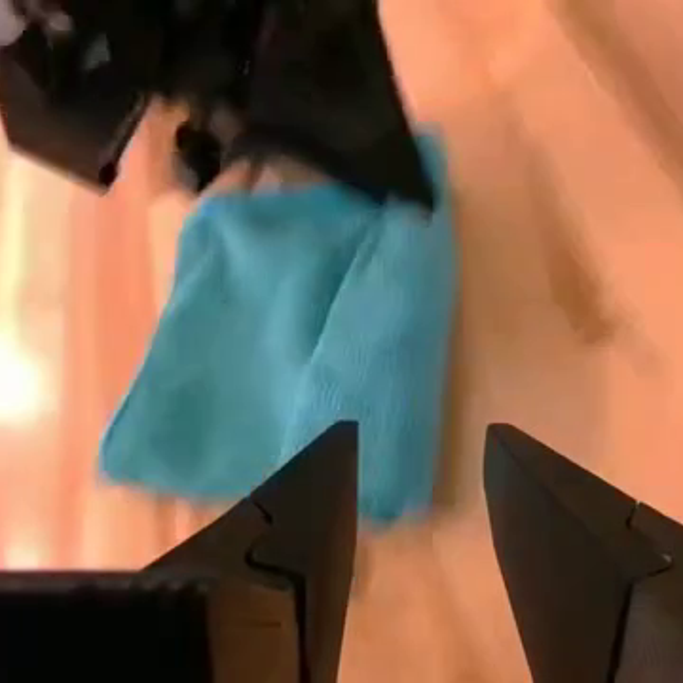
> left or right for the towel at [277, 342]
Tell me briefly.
Left!
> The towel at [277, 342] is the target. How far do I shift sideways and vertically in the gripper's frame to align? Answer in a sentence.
It's 49 millimeters left and 25 millimeters down in the gripper's frame.
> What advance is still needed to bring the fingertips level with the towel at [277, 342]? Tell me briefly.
Approx. 129 millimeters.
